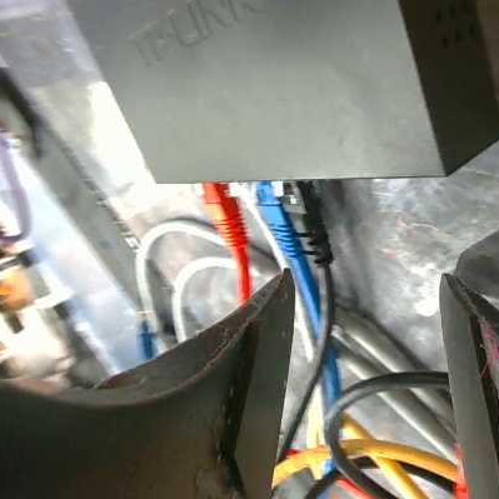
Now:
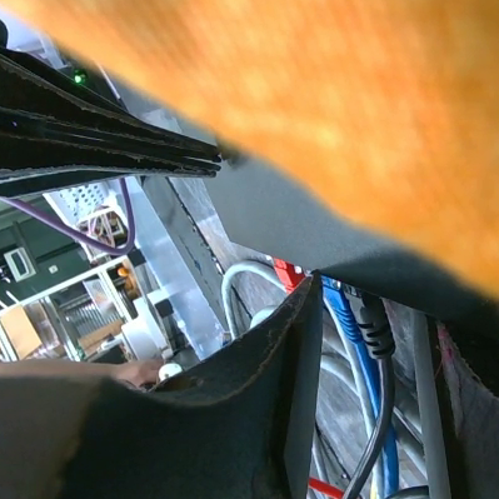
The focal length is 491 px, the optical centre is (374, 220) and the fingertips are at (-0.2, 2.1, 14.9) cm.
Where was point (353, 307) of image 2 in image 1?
[293, 217]
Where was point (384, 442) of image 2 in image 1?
[325, 360]
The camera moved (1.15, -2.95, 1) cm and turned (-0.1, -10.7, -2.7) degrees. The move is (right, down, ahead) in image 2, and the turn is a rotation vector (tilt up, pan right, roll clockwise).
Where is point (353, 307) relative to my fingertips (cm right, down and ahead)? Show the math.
Same point in image 1: (293, 217)
Lens distortion: small
With the camera's turn undone = (293, 217) rotated by (0.1, 10.7, 2.7) degrees = (386, 215)
Shift in y = 215 - 307 = -92 px
Pixels from centre = 215 - 220 = -5 px
Depth = (focal length * move down - pixels from centre * move ahead) / shift = (491 * (-2.95) - (-5) * 1) / (-92) = (-1448.45 - (-5)) / (-92) = -1443.45 / (-92) = 15.7 cm
Right of the camera = (x - centre x) * depth / focal length = (353 - 374) * 15.7 / 491 = -0.7 cm
Down from the camera = (y - centre y) * depth / focal length = (307 - 220) * 15.7 / 491 = 2.8 cm
From the fingertips = (right, down, depth) - fingertips = (-0.7, 2.8, 15.7) - (-0.2, 2.1, 14.9) = (-0.5, 0.7, 0.8) cm
If I closed now, would that point be between the fingertips? maybe
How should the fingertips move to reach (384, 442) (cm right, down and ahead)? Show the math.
Same point in image 1: (325, 360)
Lens distortion: small
With the camera's turn undone = (325, 360) rotated by (0.1, 10.7, 2.7) degrees = (410, 358)
Shift in y = 358 - 442 = -84 px
Pixels from centre = 358 - 220 = 138 px
Depth = (focal length * move down - pixels from centre * move ahead) / shift = (491 * (-2.95) - 138 * 1) / (-84) = (-1448.45 - 138) / (-84) = -1586.45 / (-84) = 18.9 cm
Right of the camera = (x - centre x) * depth / focal length = (384 - 374) * 18.9 / 491 = 0.4 cm
Down from the camera = (y - centre y) * depth / focal length = (442 - 220) * 18.9 / 491 = 8.5 cm
From the fingertips = (right, down, depth) - fingertips = (0.4, 8.5, 18.9) - (-0.2, 2.1, 14.9) = (0.6, 6.4, 4.0) cm
If I closed now, would that point be between the fingertips? no
